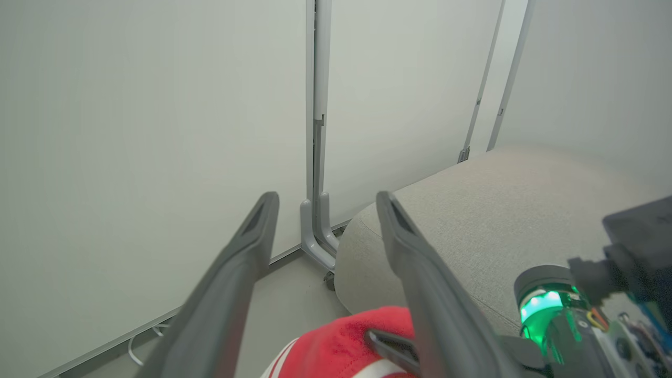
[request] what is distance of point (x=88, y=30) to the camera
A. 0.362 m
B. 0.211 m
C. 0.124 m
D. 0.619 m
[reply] A. 0.362 m
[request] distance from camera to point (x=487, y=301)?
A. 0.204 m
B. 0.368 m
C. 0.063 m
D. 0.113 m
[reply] B. 0.368 m
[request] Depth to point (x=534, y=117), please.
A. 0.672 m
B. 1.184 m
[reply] B. 1.184 m
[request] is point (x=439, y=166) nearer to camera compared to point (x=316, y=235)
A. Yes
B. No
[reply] B. No
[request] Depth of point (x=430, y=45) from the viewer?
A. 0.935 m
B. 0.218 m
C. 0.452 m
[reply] A. 0.935 m
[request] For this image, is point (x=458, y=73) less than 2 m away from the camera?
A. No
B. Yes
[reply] B. Yes
